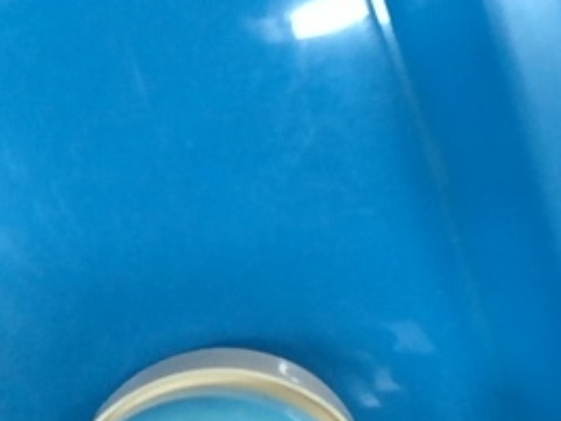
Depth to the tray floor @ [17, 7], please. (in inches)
approx. 6.2 in

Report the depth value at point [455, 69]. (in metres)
approx. 0.146 m

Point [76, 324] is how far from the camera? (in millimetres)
approx. 162 mm

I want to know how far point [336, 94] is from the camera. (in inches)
approx. 6.3 in

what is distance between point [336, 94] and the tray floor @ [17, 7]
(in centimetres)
approx. 6.5 cm

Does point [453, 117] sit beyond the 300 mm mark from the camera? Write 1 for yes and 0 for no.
0

